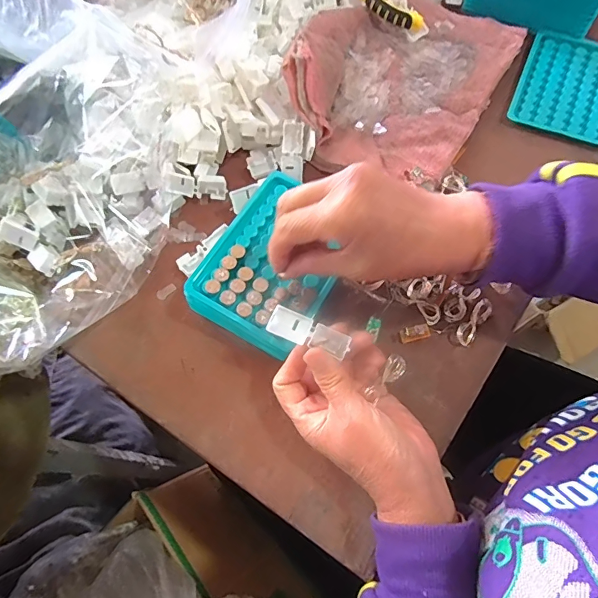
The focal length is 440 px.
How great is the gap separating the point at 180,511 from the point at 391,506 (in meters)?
0.375

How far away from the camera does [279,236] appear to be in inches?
10.72

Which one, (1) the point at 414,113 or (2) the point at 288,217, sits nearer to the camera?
(2) the point at 288,217

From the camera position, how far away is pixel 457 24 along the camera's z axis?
48.2cm

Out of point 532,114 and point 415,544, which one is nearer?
point 415,544

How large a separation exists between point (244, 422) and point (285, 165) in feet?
0.772

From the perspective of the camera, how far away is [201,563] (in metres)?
0.503

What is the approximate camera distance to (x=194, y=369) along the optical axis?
13.77 inches

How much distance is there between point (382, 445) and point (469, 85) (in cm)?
37.1

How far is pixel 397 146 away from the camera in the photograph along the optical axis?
1.356ft

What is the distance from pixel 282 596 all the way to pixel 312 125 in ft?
1.791

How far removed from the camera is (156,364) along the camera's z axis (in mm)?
352

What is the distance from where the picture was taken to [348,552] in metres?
0.287

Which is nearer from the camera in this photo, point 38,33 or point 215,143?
point 38,33

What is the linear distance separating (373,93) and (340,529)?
0.397 metres

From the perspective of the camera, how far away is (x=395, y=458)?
0.258m

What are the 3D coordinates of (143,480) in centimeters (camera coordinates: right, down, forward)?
(-28.1, 32.9, 77.2)

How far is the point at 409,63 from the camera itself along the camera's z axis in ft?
1.514

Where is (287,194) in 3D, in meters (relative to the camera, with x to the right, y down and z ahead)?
(-0.007, -0.064, 0.279)

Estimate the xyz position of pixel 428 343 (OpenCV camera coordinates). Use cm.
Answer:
(10.4, 3.7, 34.5)

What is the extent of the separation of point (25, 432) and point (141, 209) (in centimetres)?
24.7

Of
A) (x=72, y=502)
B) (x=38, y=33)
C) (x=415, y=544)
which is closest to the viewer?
(x=415, y=544)

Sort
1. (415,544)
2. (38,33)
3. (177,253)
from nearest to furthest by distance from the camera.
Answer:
(415,544)
(38,33)
(177,253)
